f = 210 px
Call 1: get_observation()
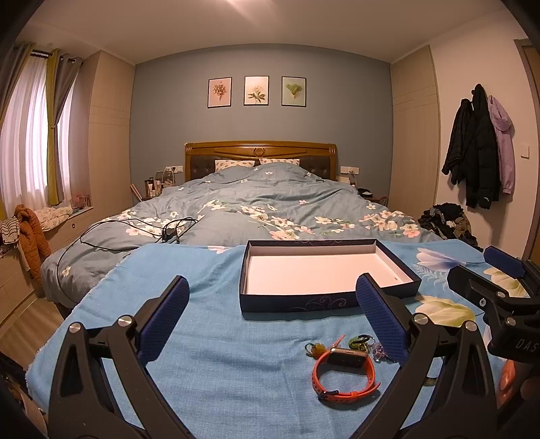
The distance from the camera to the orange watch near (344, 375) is 16 centimetres.
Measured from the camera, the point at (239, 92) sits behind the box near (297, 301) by 189 centimetres.
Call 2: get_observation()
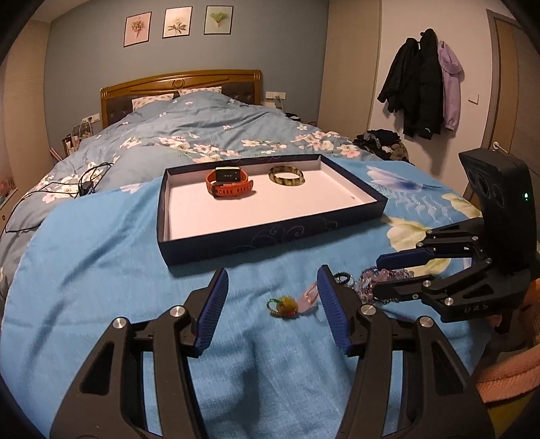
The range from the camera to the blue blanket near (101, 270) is 16 centimetres.
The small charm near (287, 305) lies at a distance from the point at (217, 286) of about 7 centimetres.
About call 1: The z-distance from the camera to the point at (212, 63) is 201 centimetres.
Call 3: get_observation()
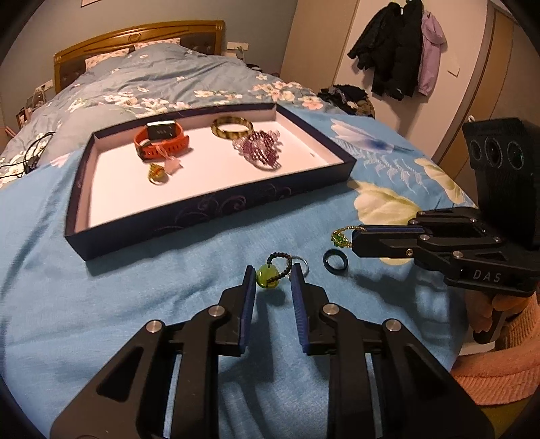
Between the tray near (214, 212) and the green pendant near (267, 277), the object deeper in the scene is the tray.
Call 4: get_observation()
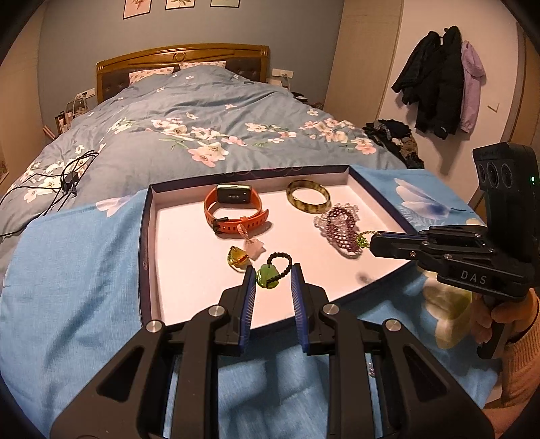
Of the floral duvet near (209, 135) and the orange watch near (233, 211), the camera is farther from the floral duvet.
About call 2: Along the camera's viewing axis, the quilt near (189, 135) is 85 centimetres out.
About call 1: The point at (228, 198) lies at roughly 107 centimetres from the camera.
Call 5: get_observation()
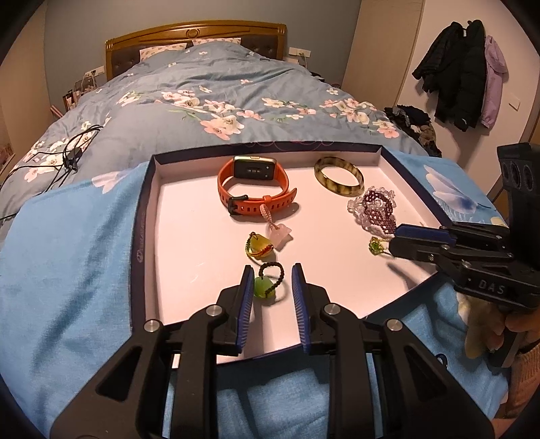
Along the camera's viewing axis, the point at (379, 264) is 16 centimetres out.
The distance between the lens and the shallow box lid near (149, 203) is 15 centimetres.
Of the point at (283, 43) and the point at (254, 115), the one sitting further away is the point at (283, 43).
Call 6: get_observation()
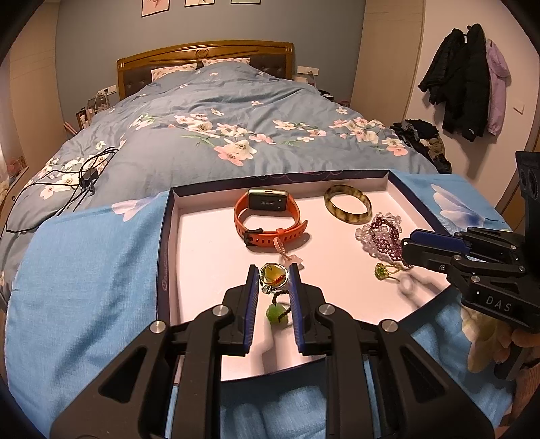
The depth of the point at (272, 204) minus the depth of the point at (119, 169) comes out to -12 centimetres.
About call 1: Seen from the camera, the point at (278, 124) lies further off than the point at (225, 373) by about 213 centimetres.
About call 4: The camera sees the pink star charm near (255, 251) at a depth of 20 centimetres.
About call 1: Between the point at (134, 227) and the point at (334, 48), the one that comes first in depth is the point at (134, 227).
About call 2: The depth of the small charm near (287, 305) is 15 centimetres.
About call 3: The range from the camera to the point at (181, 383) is 4 centimetres.
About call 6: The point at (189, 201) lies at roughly 21 centimetres from the camera.
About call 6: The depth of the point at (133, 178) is 33 centimetres.
